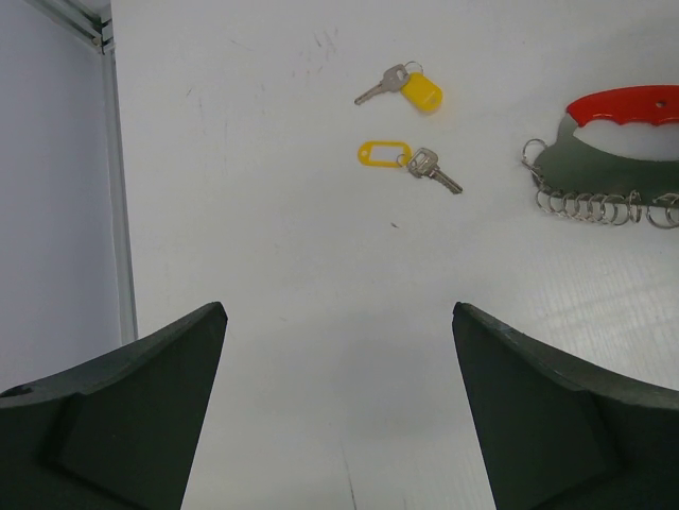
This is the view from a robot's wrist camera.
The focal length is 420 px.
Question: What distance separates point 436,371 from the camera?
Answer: Looks like 12.7 in.

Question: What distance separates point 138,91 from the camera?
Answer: Looks like 19.5 in.

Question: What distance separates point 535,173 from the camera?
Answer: Looks like 12.5 in.

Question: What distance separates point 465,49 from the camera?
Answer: Looks like 13.9 in.

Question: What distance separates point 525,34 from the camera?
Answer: Looks like 13.2 in.

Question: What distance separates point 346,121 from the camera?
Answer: Looks like 15.1 in.

